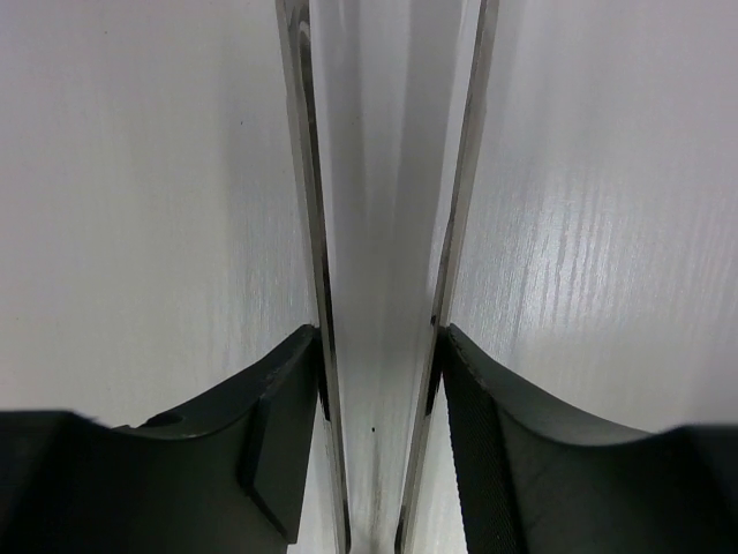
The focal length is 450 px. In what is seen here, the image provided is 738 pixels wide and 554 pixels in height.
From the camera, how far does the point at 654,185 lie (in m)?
0.135

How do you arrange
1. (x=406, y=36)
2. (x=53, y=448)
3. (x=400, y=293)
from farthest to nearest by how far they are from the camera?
(x=400, y=293)
(x=406, y=36)
(x=53, y=448)

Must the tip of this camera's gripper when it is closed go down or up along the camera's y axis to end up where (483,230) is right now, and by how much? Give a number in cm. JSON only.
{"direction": "up", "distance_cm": 3.4}

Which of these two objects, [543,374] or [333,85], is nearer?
[333,85]

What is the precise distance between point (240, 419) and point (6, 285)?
125mm

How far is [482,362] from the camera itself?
109 mm

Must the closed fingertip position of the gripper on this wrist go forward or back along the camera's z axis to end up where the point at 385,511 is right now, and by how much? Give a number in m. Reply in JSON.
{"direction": "forward", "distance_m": 0.019}

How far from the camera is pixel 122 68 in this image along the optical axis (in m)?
0.129

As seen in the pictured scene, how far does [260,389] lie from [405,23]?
104 millimetres

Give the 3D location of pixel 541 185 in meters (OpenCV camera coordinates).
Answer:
(0.050, -0.028, 0.135)

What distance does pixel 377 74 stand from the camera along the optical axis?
0.128 m

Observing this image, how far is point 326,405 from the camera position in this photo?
15.7 centimetres

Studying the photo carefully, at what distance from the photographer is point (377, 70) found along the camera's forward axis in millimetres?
128

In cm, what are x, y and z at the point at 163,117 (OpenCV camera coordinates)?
(-6.3, -4.7, 13.2)

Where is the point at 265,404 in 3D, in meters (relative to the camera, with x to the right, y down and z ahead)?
(-0.020, 0.024, 0.084)

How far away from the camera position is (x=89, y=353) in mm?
153

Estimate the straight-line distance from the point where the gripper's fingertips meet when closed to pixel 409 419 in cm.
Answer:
3.4

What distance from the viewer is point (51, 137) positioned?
0.440 feet

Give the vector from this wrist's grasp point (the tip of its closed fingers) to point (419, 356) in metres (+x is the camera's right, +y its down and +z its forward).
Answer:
(0.014, 0.007, 0.002)

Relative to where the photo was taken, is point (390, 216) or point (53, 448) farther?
point (390, 216)

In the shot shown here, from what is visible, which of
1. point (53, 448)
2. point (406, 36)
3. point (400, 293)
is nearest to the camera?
point (53, 448)

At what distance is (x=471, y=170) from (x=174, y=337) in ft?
0.363

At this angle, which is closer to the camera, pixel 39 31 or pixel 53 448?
pixel 53 448

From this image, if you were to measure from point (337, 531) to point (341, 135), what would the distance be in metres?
0.145

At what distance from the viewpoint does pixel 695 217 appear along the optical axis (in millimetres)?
137

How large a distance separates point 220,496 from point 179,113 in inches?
4.38

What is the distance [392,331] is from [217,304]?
0.191 feet
